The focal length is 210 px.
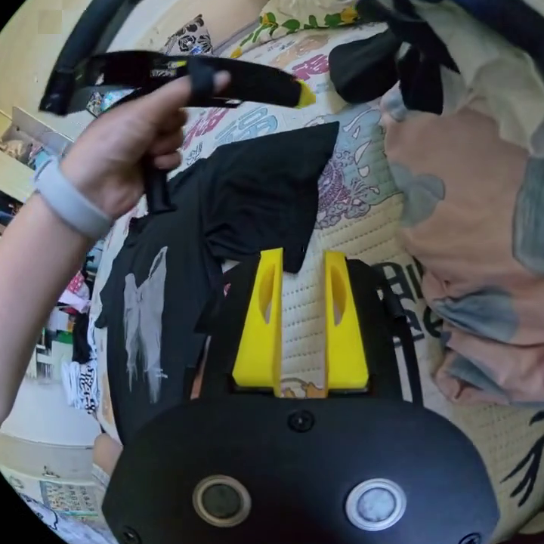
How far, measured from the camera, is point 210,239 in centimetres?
28.7

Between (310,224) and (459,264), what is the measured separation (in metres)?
0.146

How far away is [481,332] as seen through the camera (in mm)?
92

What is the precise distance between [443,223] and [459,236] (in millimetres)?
16

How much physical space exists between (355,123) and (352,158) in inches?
2.52

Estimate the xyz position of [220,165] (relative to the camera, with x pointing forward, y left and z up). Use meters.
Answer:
(0.327, 0.092, 0.177)

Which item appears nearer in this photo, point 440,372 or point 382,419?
point 382,419

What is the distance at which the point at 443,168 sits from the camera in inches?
4.38

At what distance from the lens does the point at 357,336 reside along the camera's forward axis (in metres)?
0.070

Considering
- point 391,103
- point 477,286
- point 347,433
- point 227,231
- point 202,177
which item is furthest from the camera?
point 202,177

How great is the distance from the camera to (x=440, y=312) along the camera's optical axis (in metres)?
0.122

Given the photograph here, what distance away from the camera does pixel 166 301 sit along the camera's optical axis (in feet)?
1.124

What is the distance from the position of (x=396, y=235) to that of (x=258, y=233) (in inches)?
6.09

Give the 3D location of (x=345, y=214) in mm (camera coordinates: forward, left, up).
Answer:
(200, -74, 58)

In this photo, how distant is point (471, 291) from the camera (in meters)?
0.103

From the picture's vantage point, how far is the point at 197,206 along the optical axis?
353mm

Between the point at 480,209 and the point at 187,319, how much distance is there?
0.347m

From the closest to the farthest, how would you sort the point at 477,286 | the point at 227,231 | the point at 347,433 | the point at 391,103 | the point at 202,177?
the point at 347,433 → the point at 477,286 → the point at 391,103 → the point at 227,231 → the point at 202,177

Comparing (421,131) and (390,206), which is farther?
(390,206)

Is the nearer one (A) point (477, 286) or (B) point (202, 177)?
(A) point (477, 286)

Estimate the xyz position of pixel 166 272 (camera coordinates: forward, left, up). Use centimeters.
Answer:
(36.4, 19.2, -0.2)

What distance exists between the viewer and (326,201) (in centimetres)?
21.6

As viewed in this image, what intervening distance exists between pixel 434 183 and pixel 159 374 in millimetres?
445
